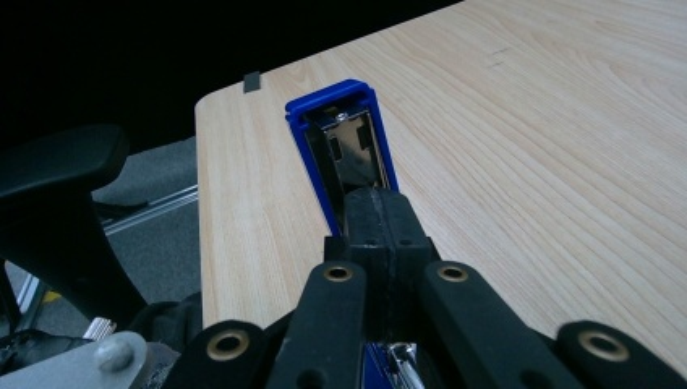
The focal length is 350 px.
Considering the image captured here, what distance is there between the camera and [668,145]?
22.3 cm

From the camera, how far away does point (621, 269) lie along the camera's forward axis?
0.573 feet

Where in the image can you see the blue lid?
[344, 149]

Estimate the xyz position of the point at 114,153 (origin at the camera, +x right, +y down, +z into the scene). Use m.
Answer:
(-0.197, -0.035, 0.302)

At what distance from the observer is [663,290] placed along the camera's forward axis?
0.164 meters

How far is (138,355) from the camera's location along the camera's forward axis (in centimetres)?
6.4

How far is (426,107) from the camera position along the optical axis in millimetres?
311

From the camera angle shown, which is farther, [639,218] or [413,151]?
[413,151]

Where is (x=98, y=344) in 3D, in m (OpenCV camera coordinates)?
(-0.045, 0.027, 0.064)

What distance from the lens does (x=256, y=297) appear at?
8.35 inches

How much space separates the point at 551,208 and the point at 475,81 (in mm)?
158

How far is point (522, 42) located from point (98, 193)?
1.682 m

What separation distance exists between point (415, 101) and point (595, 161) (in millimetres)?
150

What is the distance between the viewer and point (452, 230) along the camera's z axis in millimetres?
214

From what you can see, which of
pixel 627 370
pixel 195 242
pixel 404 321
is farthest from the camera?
pixel 195 242

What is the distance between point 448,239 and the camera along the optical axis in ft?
0.691

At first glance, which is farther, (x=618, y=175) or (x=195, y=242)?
(x=195, y=242)

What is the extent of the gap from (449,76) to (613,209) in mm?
192
